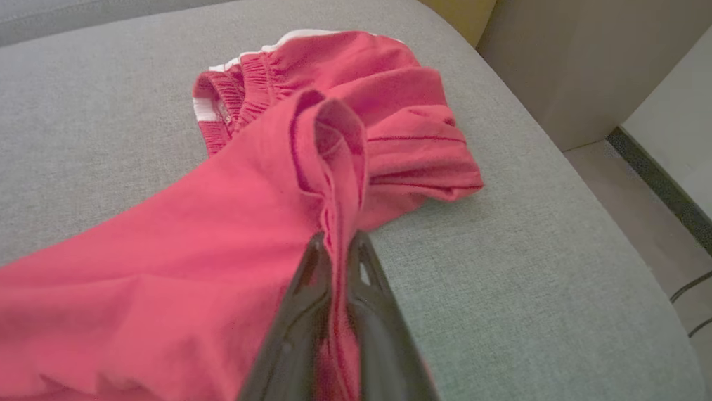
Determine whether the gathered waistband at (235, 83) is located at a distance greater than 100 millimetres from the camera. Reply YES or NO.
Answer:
YES.
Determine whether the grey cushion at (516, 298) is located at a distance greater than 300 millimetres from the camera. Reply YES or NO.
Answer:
NO.
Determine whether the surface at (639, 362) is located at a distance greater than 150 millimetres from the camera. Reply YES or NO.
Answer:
YES.
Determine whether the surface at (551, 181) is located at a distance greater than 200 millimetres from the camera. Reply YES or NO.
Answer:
YES.
